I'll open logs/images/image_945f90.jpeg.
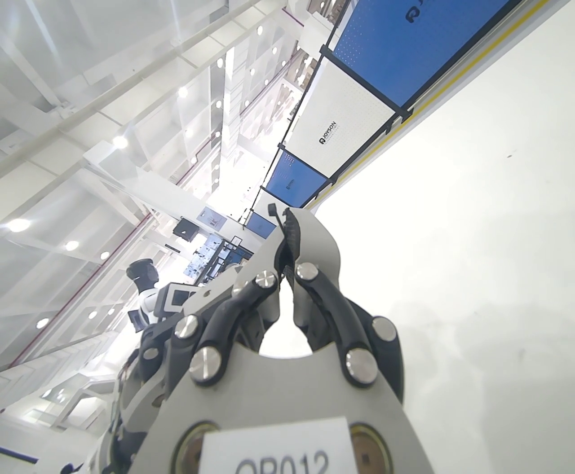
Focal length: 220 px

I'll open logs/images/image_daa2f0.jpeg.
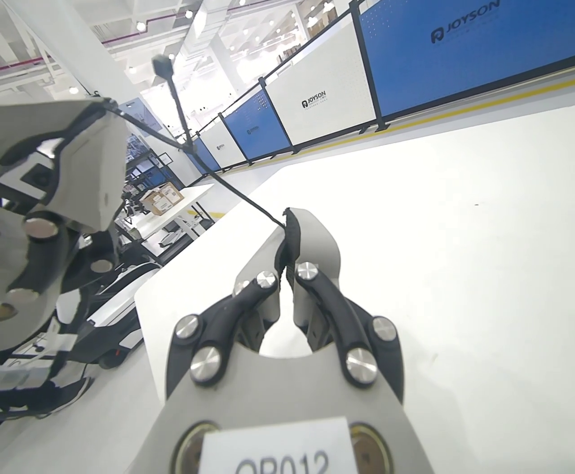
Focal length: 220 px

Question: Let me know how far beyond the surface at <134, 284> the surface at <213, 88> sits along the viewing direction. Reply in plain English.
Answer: Just about 3.88 meters.

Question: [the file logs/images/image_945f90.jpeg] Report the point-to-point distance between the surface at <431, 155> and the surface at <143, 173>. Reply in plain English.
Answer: Best guess: 6.21 meters.

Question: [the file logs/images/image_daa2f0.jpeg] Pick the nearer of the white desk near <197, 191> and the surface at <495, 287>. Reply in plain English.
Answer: That would be the surface at <495, 287>.

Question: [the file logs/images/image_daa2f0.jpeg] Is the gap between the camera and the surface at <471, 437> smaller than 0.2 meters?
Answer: Yes

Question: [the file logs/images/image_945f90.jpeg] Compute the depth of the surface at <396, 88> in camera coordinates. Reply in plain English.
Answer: Its depth is about 1.92 meters.

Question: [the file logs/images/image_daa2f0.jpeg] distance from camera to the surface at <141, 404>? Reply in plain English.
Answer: 1.08 meters from the camera.

